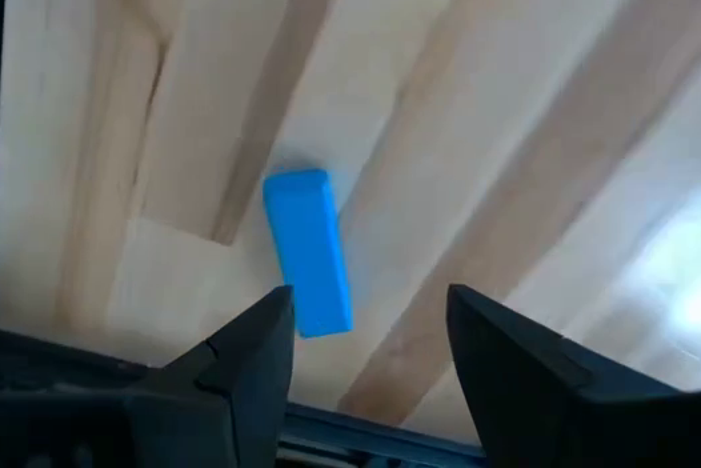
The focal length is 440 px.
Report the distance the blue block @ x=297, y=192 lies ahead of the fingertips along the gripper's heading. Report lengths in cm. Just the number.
6
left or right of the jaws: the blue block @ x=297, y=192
left
